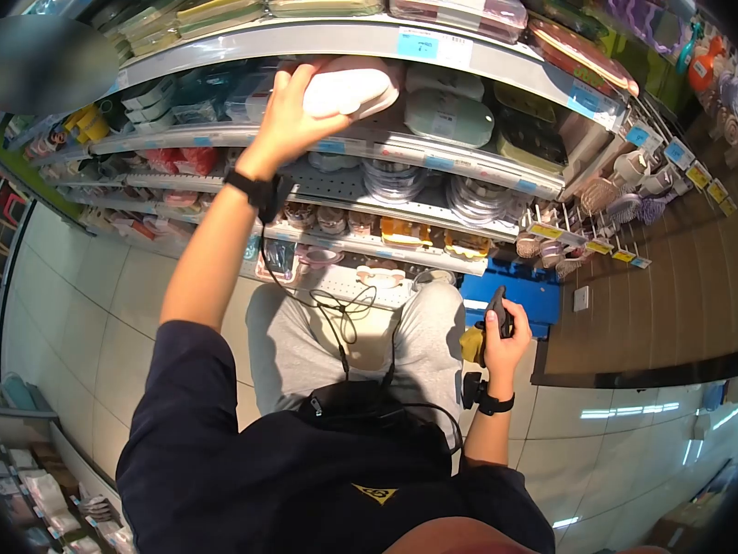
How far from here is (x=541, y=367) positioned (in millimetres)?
1071

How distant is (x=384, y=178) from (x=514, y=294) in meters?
0.835

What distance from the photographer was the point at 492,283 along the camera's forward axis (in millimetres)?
1090

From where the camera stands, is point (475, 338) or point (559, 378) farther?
point (559, 378)

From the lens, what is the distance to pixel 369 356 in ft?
3.855

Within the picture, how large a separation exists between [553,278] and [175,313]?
4.328 ft

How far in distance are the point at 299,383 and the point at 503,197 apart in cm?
57.0

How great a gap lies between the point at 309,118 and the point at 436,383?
481 millimetres

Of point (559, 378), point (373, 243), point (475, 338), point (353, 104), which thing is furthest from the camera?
point (559, 378)

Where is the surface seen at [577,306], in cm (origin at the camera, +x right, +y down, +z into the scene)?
(83.5, 12.6, 90.4)

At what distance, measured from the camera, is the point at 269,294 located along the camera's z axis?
2.094ft

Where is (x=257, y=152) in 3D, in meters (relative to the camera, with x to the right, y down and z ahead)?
(-0.130, -0.145, 0.290)

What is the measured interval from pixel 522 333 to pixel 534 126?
0.359 metres

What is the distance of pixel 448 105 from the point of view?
36.2 centimetres

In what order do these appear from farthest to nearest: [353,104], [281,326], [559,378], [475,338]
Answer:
[559,378], [281,326], [475,338], [353,104]

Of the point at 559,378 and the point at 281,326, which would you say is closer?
the point at 281,326

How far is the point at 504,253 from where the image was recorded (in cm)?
106.9

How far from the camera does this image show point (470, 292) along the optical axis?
3.567 ft

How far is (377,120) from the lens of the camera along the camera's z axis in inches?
16.28

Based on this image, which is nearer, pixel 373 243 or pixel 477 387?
pixel 477 387

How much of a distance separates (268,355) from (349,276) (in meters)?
0.596

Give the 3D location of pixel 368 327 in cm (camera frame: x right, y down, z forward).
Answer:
(0.0, 30.6, 169.1)

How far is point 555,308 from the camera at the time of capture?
41.83 inches
